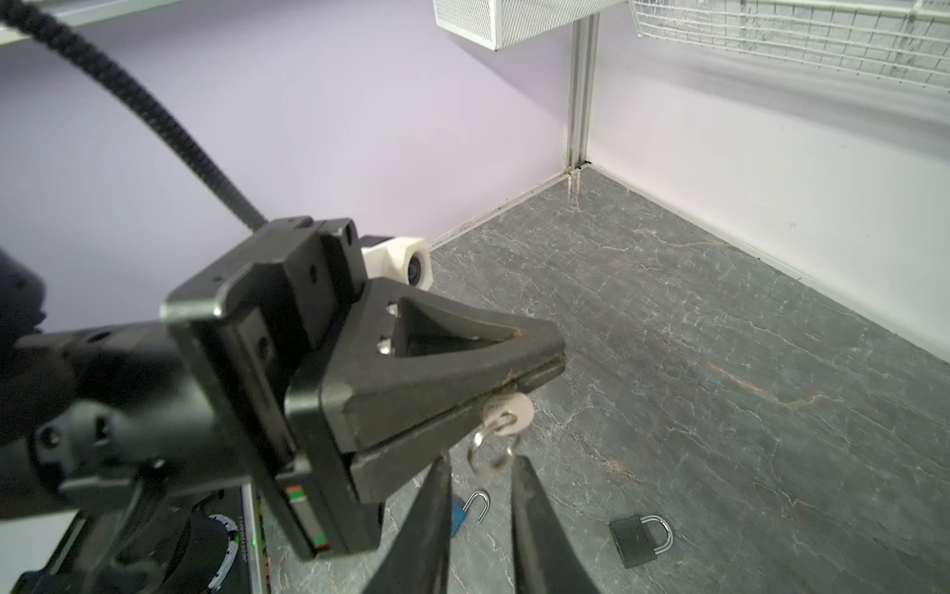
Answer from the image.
> Viewing the camera frame through a mirror by mistake, on which side of the gripper would the black lock at pixel (638, 539) seem to be, left or right?
Left.
> Would the key at pixel (506, 409) need a longer hook than the black lock at pixel (638, 539) to pull it in to the camera?
No.
